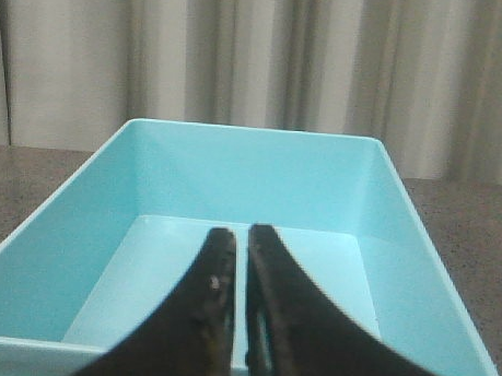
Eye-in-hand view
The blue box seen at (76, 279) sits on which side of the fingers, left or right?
Left
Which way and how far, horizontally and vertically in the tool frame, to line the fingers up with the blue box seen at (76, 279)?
112 mm to the left, 155 mm down
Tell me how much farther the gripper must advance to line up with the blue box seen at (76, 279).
227 mm
